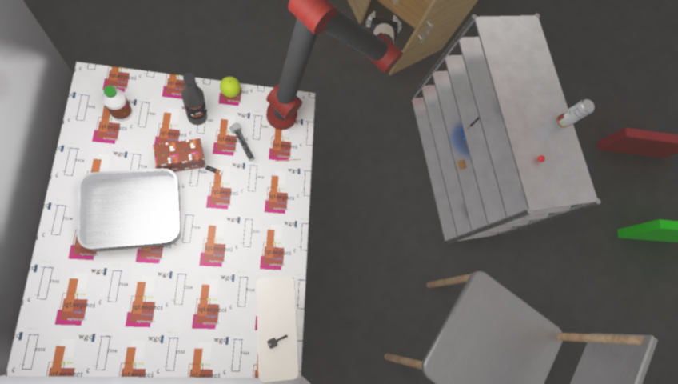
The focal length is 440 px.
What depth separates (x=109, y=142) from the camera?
1.29 meters

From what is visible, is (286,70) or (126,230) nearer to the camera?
(286,70)

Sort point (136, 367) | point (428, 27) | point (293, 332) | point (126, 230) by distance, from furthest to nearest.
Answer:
point (428, 27) → point (126, 230) → point (136, 367) → point (293, 332)

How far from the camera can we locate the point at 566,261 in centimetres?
226.7

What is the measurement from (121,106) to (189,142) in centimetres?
21.0

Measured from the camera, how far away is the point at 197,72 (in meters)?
2.13

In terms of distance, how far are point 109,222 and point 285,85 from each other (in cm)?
61.8

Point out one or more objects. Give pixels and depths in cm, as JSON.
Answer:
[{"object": "bottle", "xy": [193, 101], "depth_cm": 122.1}, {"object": "bin", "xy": [129, 210], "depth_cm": 124.9}, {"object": "bolt", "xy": [237, 130], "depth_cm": 135.7}, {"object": "box", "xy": [179, 155], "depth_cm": 124.6}]

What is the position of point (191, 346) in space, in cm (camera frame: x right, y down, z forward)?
(-39.6, 41.4, 119.0)

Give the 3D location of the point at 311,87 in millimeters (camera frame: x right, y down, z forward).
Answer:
(-139, -526, 2234)

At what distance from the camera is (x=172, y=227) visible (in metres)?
1.26

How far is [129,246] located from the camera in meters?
1.19

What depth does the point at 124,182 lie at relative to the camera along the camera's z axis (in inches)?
49.84

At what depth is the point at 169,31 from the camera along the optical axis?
2.15 meters

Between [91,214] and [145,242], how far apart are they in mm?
185

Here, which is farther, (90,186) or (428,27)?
(428,27)

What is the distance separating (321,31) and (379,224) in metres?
1.25

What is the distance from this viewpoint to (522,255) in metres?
2.22
